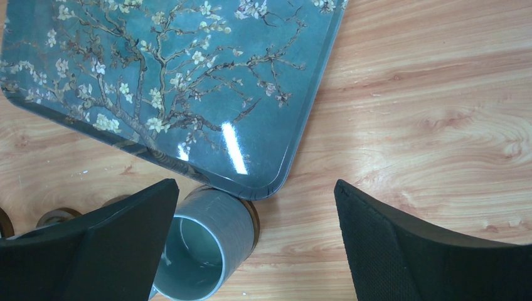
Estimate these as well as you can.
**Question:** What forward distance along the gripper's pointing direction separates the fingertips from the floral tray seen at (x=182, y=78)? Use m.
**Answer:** ~0.202 metres

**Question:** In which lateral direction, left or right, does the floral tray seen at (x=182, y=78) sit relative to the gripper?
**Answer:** Left

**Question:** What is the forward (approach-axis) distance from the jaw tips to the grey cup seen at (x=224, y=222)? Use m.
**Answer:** ~0.038 metres

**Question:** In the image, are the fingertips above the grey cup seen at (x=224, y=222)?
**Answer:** Yes

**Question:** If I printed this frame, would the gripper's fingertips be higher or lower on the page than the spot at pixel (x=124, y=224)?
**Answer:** Higher

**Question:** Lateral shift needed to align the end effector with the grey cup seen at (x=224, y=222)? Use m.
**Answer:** Left by 0.034 metres

